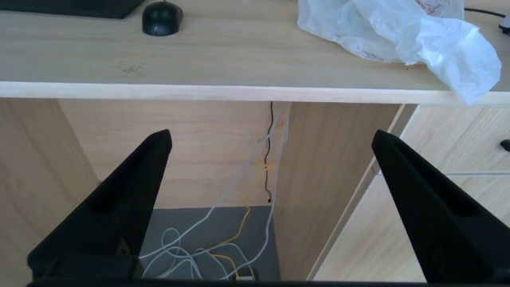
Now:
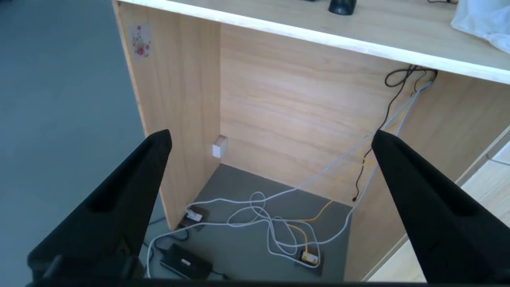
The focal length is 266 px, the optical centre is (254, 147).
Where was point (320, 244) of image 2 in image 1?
[251, 262]
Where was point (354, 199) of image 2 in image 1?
[269, 201]
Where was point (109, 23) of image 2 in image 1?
out of view
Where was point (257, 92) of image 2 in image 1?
[123, 124]
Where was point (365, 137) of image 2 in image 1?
[259, 141]
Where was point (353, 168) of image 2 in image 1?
[259, 172]
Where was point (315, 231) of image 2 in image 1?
[242, 249]
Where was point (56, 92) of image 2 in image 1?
out of view
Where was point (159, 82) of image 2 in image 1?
out of view
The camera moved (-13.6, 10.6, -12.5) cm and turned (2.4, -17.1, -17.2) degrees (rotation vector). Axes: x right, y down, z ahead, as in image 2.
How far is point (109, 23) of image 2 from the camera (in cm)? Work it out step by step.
In image 1: out of view, so can't triangulate
Depth: about 250.2 cm
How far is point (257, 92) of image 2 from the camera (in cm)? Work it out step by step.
In image 1: (123, 124)
Lens distortion: small
Without the rotation = (123, 124) rotated by (-2.4, 17.1, 17.2) degrees = (220, 114)
Parallax in x = 220 - 257 = -37 px
Pixels from centre = 220 - 254 = -34 px
Depth = (focal length * move right - pixels from centre * move ahead) / parallax = (266 * (-13.6) - (-34) * (-12.5)) / (-37) = (-3617.6 - 425) / (-37) = -4042.6 / (-37) = 109.3 cm
